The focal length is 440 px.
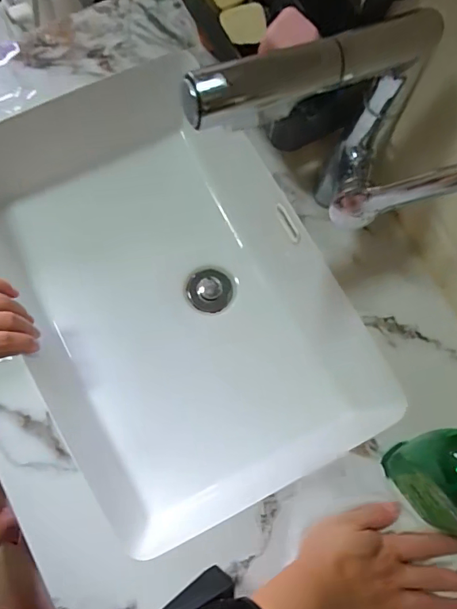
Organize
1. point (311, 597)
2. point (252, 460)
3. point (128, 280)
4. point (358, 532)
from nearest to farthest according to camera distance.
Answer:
1. point (311, 597)
2. point (358, 532)
3. point (252, 460)
4. point (128, 280)

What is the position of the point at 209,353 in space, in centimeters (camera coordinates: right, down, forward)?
(-3.1, 7.9, 59.1)

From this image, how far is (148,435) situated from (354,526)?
27.2 cm

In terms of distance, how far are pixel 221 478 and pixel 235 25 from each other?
483mm

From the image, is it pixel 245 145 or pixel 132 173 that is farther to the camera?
pixel 132 173

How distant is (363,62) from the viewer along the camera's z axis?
0.349 meters

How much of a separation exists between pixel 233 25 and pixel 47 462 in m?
0.476

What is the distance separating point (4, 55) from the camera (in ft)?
1.882

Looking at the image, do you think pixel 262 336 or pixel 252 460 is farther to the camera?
pixel 262 336

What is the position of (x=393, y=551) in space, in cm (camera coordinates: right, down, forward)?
(14.6, 23.0, 37.9)

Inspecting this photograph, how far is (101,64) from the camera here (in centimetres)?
57.2

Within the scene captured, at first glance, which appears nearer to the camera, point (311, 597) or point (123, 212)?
point (311, 597)

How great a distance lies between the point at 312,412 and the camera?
1.707 ft

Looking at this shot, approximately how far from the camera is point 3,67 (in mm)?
558

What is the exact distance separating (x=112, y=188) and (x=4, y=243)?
163 mm

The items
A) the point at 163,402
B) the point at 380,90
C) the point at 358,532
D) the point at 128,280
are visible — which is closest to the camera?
the point at 358,532

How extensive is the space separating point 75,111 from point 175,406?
1.251 ft

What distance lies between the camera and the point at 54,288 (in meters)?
0.597

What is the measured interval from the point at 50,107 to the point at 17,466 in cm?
41.1

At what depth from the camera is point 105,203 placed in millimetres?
630

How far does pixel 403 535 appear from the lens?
0.401 meters

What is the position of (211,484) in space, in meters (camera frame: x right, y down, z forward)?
(-0.024, 0.223, 0.496)

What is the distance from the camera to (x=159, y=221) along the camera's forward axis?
2.096ft
